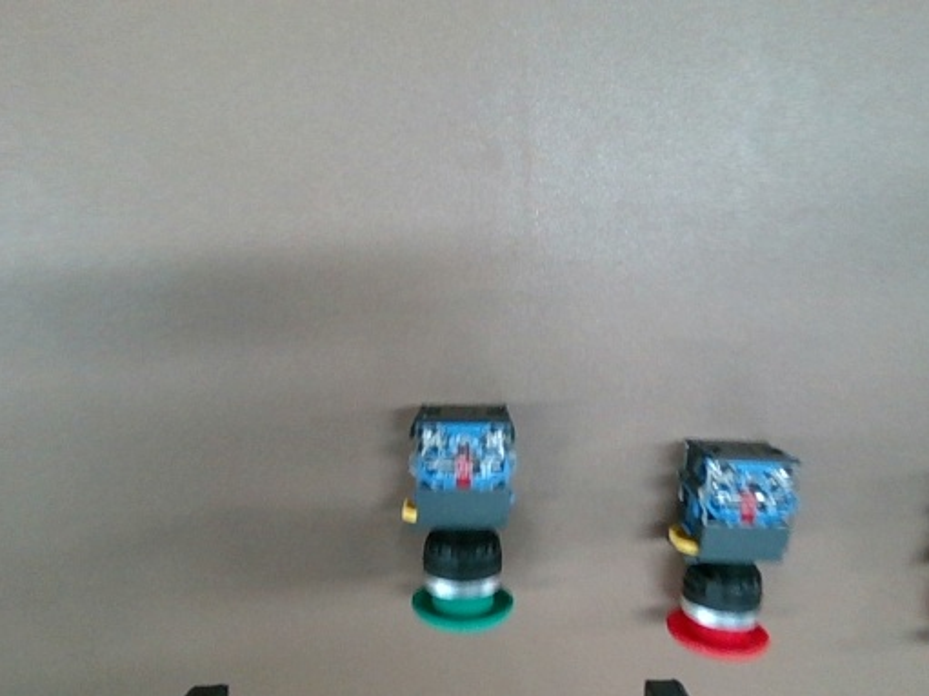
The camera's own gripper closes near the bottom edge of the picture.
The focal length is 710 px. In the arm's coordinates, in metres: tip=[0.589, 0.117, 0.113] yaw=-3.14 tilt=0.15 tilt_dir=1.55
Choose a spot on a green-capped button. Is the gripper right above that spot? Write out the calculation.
Green-capped button: pixel (464, 527)
Where the gripper would land: (451, 540)
Offset right in the picture ~ 0.004 m
Offset up in the picture ~ 0.003 m
Picture right, in the arm's axes = (cos(yaw), sin(yaw)) = (cos(-3.14), sin(-3.14)) = (-1.000, -0.002)
Picture up, in the arm's axes = (-sin(yaw), cos(yaw)) = (0.002, -1.000)
Move = offset right * picture right + offset up * picture up = 0.004 * (-1.000, -0.002) + 0.003 * (0.002, -1.000) = (-0.004, -0.003) m
Target = tip + move = (0.589, 0.117) + (-0.004, -0.003) = (0.585, 0.114) m
Length of the move = sqrt((-0.004)**2 + (-0.003)**2) = 0.005 m
Lined up (within 0.02 m)? 0.005 < 0.02, so yes
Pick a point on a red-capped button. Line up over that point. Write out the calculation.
Red-capped button: pixel (724, 546)
Where the gripper would land: (451, 540)
Offset right in the picture ~ 0.097 m
Offset up in the picture ~ -0.003 m
Picture right, in the arm's axes = (cos(yaw), sin(yaw)) = (cos(-3.14), sin(-3.14)) = (-1.000, -0.002)
Picture up, in the arm's axes = (-sin(yaw), cos(yaw)) = (0.002, -1.000)
Move = offset right * picture right + offset up * picture up = 0.097 * (-1.000, -0.002) + (-0.003) * (0.002, -1.000) = (-0.097, 0.003) m
Target = tip + move = (0.589, 0.117) + (-0.097, 0.003) = (0.492, 0.120) m
Length of the move = sqrt((-0.097)**2 + 0.003**2) = 0.097 m
Lined up before moving (within 0.02 m)? 0.097 >= 0.02, so no
